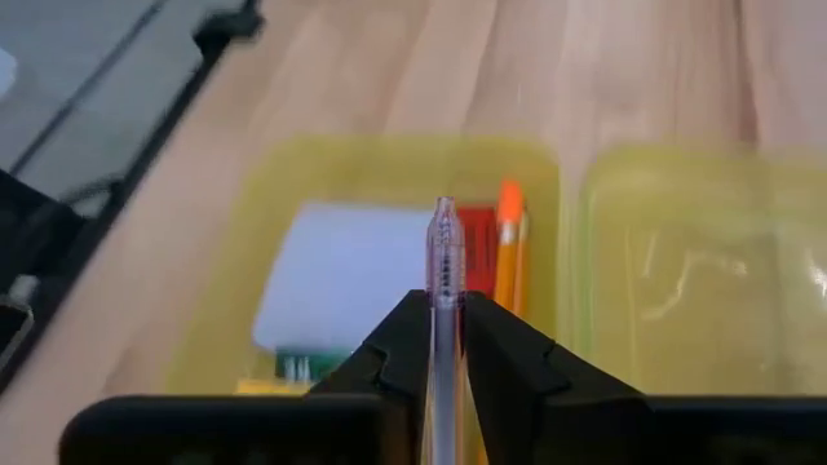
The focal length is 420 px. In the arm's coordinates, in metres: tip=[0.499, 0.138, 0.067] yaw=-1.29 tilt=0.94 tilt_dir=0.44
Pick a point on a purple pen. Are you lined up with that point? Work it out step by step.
Purple pen: pixel (446, 260)
Spot straight below the gripper: (450, 305)
Offset right in the picture ≈ 0.001 m
Offset up in the picture ≈ 0.011 m
Picture right, in the arm's axes = (cos(yaw), sin(yaw)) = (cos(-1.29), sin(-1.29)) = (0.277, -0.961)
Picture up, in the arm's axes = (-sin(yaw), cos(yaw)) = (0.961, 0.277)
Move = offset right * picture right + offset up * picture up = 0.001 * (0.277, -0.961) + 0.011 * (0.961, 0.277) = (0.011, 0.002) m
Goal = tip + move = (0.499, 0.138) + (0.011, 0.002) = (0.510, 0.140) m
Distance to move = sqrt(0.011^2 + 0.002^2) = 0.011 m
Lined up (within 0.02 m)? 0.011 < 0.02, so yes
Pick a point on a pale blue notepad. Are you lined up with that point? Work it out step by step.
Pale blue notepad: pixel (339, 274)
Spot straight below the gripper: (450, 305)
Offset right in the picture ≈ -0.055 m
Offset up in the picture ≈ 0.042 m
Picture right, in the arm's axes = (cos(yaw), sin(yaw)) = (cos(-1.29), sin(-1.29)) = (0.277, -0.961)
Picture up, in the arm's axes = (-sin(yaw), cos(yaw)) = (0.961, 0.277)
Move = offset right * picture right + offset up * picture up = -0.055 * (0.277, -0.961) + 0.042 * (0.961, 0.277) = (0.025, 0.064) m
Goal = tip + move = (0.499, 0.138) + (0.025, 0.064) = (0.524, 0.202) m
Distance to move = sqrt(0.025^2 + 0.064^2) = 0.069 m
Lined up (within 0.02 m)? 0.069 >= 0.02, so no
